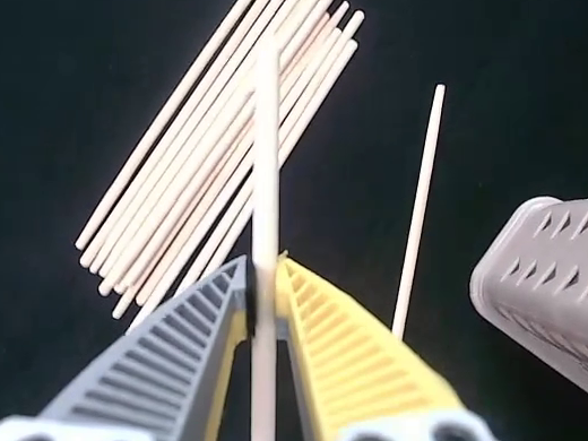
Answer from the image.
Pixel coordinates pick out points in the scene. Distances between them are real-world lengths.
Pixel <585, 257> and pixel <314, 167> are 5.2 inches apart.
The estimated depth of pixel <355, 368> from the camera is 3.8 inches.
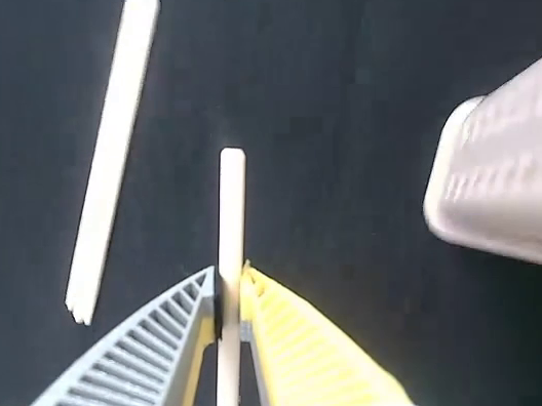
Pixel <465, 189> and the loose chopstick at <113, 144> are 7.5 inches apart.
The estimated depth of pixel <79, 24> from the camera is 10.7 inches.
